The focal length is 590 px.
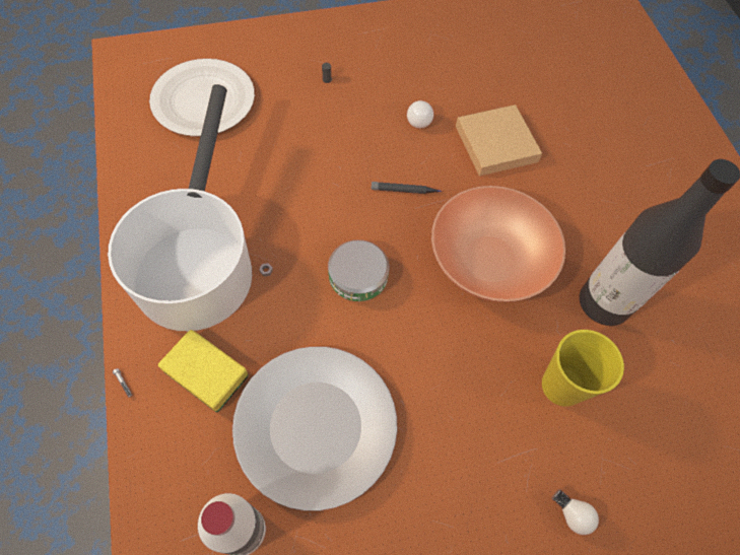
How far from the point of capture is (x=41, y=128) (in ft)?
6.731

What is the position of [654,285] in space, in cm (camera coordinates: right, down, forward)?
(34.4, 1.0, 71.9)

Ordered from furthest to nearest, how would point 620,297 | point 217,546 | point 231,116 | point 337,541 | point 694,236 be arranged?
1. point 231,116
2. point 620,297
3. point 337,541
4. point 694,236
5. point 217,546

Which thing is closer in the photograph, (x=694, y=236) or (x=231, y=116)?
(x=694, y=236)

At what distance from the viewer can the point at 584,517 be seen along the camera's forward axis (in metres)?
0.679

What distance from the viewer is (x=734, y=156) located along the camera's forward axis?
980mm

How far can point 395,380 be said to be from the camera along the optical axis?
2.569ft

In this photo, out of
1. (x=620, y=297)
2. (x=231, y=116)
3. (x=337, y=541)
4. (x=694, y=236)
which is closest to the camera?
(x=694, y=236)

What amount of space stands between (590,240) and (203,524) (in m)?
0.660

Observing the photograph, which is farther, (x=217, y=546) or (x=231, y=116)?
(x=231, y=116)

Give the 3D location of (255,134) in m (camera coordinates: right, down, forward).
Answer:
(-0.187, -0.233, 0.967)

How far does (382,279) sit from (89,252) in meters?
1.354

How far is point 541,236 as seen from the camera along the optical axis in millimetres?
862

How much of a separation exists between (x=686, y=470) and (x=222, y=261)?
2.208ft

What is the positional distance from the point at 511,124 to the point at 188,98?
0.536m

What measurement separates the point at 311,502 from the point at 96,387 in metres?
1.172

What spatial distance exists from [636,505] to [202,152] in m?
0.721

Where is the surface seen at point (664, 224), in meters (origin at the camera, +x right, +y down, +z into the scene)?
(0.322, -0.058, 0.650)

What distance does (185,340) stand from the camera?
770mm

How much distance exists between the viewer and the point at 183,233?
87.1 centimetres

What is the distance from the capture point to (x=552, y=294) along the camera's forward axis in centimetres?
85.0

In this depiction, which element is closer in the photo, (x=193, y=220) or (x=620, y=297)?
(x=620, y=297)

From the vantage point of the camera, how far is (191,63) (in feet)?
3.333
